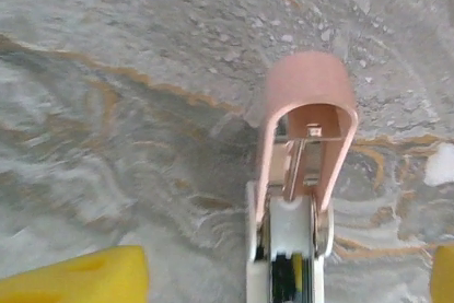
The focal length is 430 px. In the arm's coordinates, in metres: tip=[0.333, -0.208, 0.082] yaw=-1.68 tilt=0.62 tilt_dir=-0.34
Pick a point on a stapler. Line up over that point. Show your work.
Stapler: at (294, 208)
Going straight down, the gripper lands at: (266, 240)
Gap right in the picture ≈ 0.009 m
Gap up in the picture ≈ 0.010 m
Picture right, in the arm's axes = (cos(yaw), sin(yaw)) = (cos(-1.68), sin(-1.68)) = (-0.109, -0.994)
Picture up, in the arm's axes = (-sin(yaw), cos(yaw)) = (0.994, -0.109)
Move = gap right × picture right + gap up × picture up = 0.009 × (-0.109, -0.994) + 0.010 × (0.994, -0.109) = (0.009, -0.010) m
New position = tip + move = (0.333, -0.208) + (0.009, -0.010) = (0.342, -0.218) m
Distance to move = √(0.009² + (-0.010)²) = 0.013 m
Lined up already (within 0.02 m)? 0.013 < 0.02, so yes
